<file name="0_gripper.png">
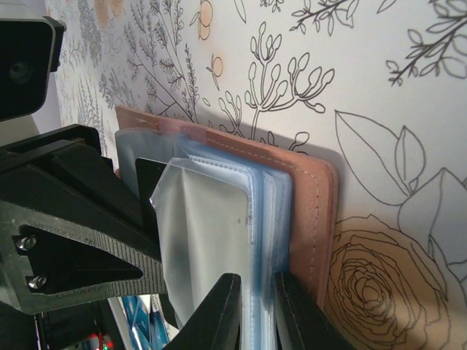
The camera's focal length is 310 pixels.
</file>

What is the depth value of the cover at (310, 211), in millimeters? Roughly 81 mm.
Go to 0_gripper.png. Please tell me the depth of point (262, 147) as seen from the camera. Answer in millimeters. The depth is 96 mm.
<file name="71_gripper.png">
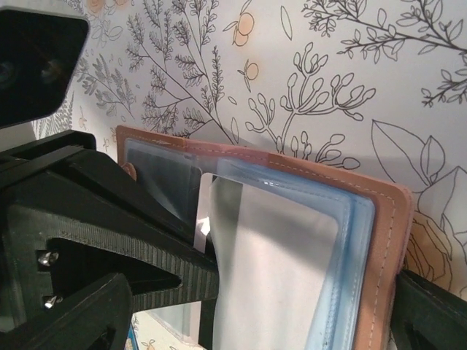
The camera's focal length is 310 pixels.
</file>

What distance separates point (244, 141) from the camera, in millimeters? Looks like 136 mm.
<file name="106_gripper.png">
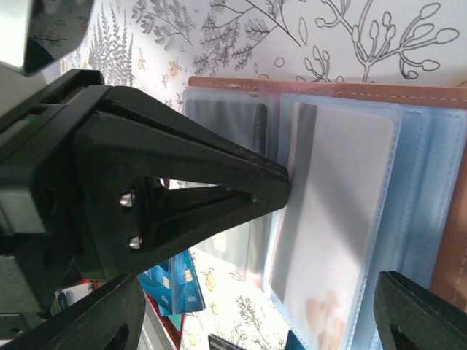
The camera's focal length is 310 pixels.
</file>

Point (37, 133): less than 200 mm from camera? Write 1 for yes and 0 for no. 1
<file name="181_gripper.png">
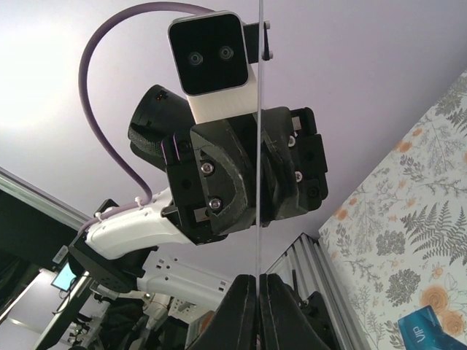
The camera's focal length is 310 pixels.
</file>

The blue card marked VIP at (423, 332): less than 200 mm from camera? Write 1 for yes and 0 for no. 0
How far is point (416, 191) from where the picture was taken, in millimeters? Its depth is about 553 mm.
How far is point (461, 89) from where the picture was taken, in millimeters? 600 mm, roughly.
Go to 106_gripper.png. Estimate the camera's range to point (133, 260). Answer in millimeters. 125 mm, roughly.
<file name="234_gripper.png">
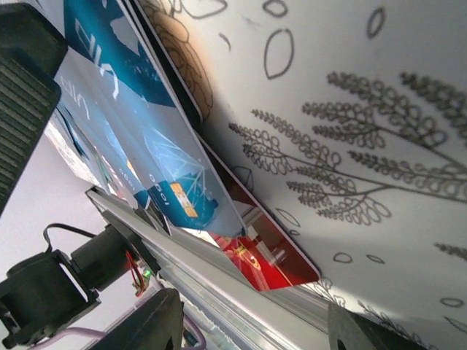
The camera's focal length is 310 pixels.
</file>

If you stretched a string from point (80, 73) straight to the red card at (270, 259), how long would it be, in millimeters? Estimated: 87 mm.
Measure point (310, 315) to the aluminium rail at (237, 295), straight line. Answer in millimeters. About 41 mm.
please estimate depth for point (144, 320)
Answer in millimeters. Somewhere near 66 mm.
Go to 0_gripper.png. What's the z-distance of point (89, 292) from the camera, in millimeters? It's 140 mm away.
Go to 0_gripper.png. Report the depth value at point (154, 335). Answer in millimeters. Its depth is about 248 mm.
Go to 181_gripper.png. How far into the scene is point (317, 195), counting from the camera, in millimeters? Around 199 mm.
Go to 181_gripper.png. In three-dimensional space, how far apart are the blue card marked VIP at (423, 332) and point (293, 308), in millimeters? I'd say 441 mm.
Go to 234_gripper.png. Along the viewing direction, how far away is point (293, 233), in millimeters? The camera is 72 mm from point (293, 233).
